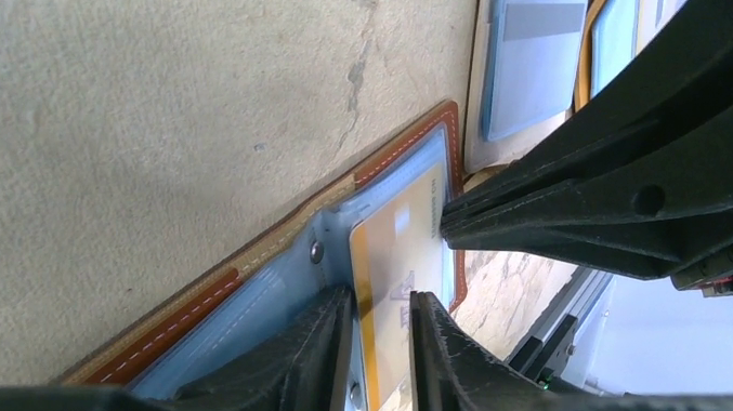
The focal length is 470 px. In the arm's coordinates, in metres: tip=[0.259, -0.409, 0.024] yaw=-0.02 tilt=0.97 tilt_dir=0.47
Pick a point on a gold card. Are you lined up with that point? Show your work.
Gold card: pixel (395, 240)
Spot straight below the gripper: (369, 294)
Error right in the image ≈ 0.014 m
Error up in the image ≈ 0.014 m
Image right, in the arm's axes = (cos(yaw), sin(yaw)) = (cos(-0.02), sin(-0.02)) = (1.000, -0.020)
Image up, in the arm's axes = (-sin(yaw), cos(yaw)) = (0.020, 1.000)
Move = error right × image right + error up × image up = 0.014 × (1.000, -0.020) + 0.014 × (0.020, 1.000) = (0.014, 0.014) m
Target = tip + move = (0.259, -0.409) + (0.014, 0.014) = (0.273, -0.395) m
Distance to move = √(0.014² + 0.014²) = 0.01980 m
Lined up (within 0.02 m)? 0.01980 < 0.02, so yes
